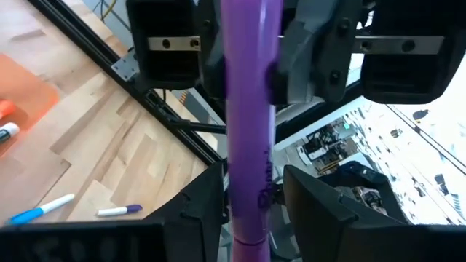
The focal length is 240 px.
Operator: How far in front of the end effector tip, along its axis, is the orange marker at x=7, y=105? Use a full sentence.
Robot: Looking down the gripper's axis, the fingertips are behind the orange marker at x=7, y=105 by 24.2 centimeters.
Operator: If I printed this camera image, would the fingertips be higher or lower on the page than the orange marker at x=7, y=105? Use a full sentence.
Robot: In the camera image, the fingertips appear lower than the orange marker at x=7, y=105.
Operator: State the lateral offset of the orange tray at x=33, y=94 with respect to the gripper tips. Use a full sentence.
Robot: Laterally, the orange tray lies away from the gripper tips by 32.0 centimeters left.
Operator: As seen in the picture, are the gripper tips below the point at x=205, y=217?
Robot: No.
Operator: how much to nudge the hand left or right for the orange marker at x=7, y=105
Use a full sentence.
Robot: To line the gripper up with the orange marker at x=7, y=105, it needs to move 34.9 centimeters left.
